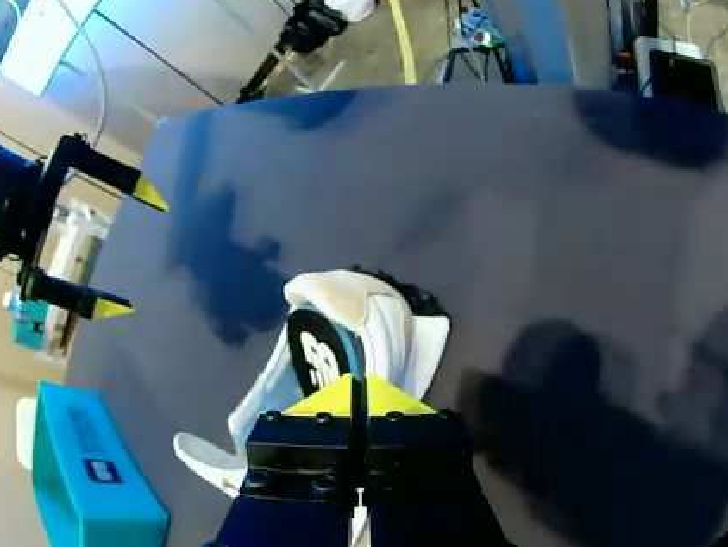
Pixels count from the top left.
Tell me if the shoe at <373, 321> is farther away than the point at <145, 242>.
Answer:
No.
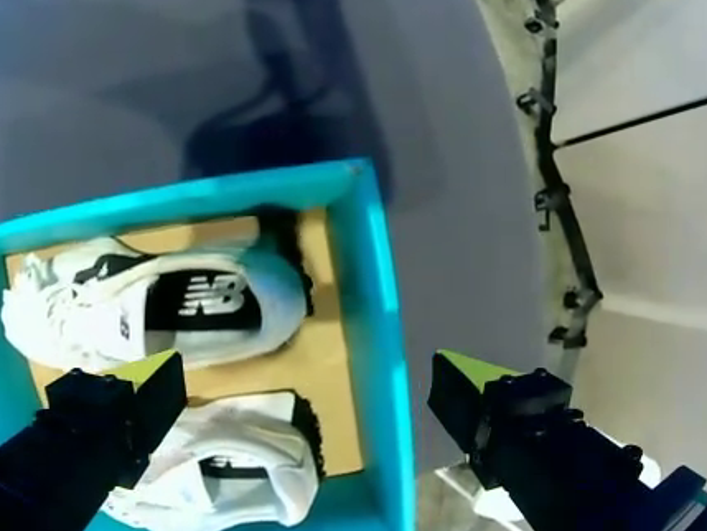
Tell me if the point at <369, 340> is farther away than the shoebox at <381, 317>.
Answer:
Yes.
